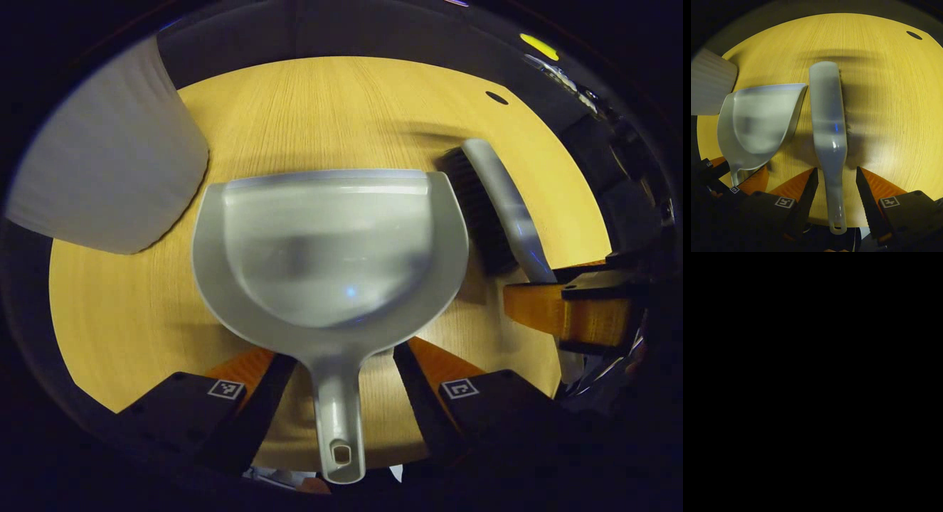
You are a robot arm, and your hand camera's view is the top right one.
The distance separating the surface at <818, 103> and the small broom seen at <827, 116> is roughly 0.017 m.
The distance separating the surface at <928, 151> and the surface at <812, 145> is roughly 0.184 m.
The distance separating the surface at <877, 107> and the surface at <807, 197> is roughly 0.139 m.
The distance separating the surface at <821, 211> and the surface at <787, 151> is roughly 0.144 m.
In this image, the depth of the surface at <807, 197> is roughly 0.078 m.
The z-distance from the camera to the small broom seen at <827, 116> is 0.107 m.
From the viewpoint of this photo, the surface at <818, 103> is 0.109 m away.
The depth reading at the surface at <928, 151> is 0.105 m.
